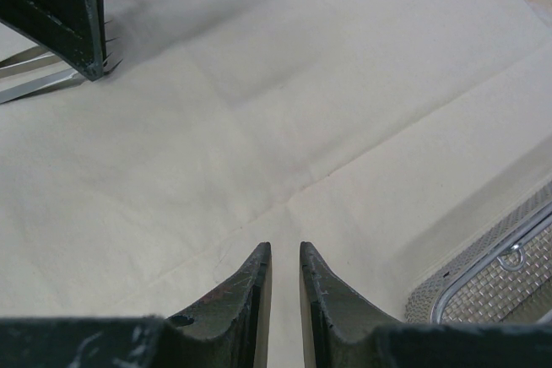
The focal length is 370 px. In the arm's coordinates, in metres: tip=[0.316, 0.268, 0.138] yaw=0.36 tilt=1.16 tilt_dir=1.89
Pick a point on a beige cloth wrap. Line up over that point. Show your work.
Beige cloth wrap: at (191, 166)
Where the gripper would land: (272, 277)
Offset right in the image ≈ -0.063 m
Offset up in the image ≈ 0.082 m
Image right, in the arm's axes = (cos(yaw), sin(yaw)) = (cos(0.36), sin(0.36)) = (0.936, 0.352)
Image up, in the arm's axes = (-sin(yaw), cos(yaw)) = (-0.352, 0.936)
Move = offset right × image right + offset up × image up = -0.063 × (0.936, 0.352) + 0.082 × (-0.352, 0.936) = (-0.088, 0.055) m
New position = tip + move = (0.316, 0.268) + (-0.088, 0.055) = (0.228, 0.323) m
Distance to move = √((-0.088)² + 0.055²) = 0.104 m
Lined up before moving (within 0.02 m)? 0.104 ≥ 0.02, so no
